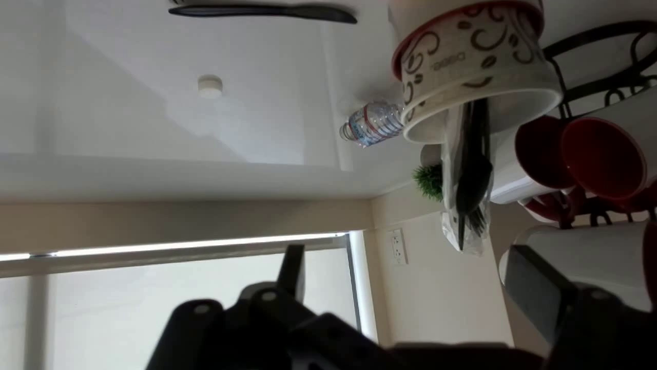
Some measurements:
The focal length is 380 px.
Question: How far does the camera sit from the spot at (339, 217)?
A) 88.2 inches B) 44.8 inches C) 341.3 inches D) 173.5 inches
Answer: B) 44.8 inches

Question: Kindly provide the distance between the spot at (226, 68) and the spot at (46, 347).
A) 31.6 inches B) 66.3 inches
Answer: A) 31.6 inches

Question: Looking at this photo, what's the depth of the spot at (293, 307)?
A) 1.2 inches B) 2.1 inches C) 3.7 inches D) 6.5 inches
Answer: C) 3.7 inches

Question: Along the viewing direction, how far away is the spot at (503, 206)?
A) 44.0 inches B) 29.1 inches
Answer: B) 29.1 inches

